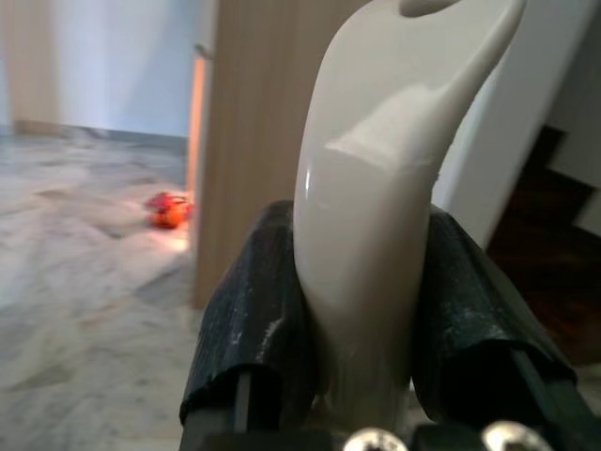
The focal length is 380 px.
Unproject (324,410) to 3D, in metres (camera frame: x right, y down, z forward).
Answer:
(0.004, 0.034, 0.068)

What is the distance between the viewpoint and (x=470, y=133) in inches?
32.60

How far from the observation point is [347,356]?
0.06 meters

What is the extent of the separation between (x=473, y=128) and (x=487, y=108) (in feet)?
0.16

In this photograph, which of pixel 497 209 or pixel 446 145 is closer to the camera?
pixel 446 145

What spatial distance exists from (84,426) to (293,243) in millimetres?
1063

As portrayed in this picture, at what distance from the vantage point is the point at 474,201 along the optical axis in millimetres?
863

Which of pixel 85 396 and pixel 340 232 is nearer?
pixel 340 232

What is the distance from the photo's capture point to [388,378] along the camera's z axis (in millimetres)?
65

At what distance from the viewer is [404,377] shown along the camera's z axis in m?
0.07

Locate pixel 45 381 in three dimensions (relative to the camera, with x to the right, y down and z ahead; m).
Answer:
(-0.641, 0.405, 0.951)

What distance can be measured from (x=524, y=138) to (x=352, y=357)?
947 mm

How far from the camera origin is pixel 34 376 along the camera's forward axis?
3.145 feet

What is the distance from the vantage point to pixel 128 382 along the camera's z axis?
0.99 metres

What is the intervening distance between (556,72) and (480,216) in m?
0.35

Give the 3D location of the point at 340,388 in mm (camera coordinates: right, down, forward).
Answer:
(7, 29, 65)

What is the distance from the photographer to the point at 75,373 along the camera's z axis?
3.236 feet

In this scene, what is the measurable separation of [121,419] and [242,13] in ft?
3.33

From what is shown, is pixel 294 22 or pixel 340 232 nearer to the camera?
pixel 340 232

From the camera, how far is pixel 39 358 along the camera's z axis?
39.64 inches
